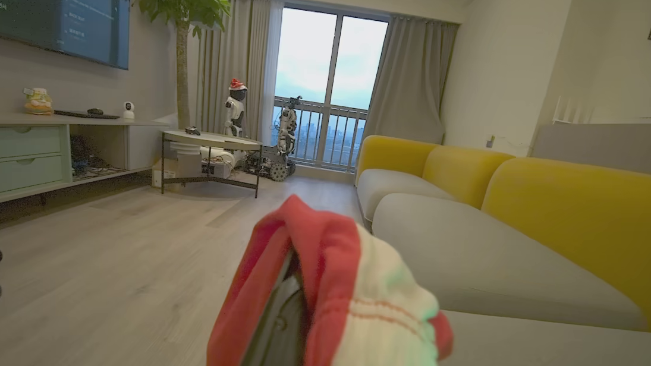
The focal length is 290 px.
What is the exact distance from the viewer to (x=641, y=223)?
33.45 inches

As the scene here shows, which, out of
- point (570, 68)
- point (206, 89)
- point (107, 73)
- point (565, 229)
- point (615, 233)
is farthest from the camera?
point (206, 89)

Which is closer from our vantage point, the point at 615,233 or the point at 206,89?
the point at 615,233

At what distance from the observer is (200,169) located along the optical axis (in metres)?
2.538

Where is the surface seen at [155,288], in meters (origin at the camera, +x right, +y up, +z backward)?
(-0.634, -0.395, -1.077)

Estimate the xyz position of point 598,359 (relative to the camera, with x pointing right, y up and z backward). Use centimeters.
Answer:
(43.7, -28.2, -46.7)

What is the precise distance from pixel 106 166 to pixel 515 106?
2908mm

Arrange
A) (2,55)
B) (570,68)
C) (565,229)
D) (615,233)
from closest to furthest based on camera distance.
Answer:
(615,233), (565,229), (2,55), (570,68)

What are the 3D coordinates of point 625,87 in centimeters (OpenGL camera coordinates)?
(164.1, 52.6, -162.6)

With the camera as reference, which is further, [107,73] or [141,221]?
[107,73]

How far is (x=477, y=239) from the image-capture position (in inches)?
41.39

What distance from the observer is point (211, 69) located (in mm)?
3544

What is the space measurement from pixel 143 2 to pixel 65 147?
1675mm

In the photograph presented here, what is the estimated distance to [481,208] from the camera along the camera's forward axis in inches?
69.24

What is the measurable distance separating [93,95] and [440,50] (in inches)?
137.31

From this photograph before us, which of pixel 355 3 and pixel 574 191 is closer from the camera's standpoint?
pixel 574 191

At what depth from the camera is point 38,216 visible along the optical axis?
1.520m

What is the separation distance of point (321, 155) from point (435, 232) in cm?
312.1

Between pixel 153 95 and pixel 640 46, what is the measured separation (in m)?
3.500

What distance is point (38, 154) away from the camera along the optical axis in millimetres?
1388

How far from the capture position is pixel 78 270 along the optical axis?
1.101 meters

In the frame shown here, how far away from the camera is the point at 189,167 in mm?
2407

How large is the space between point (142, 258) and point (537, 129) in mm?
2304
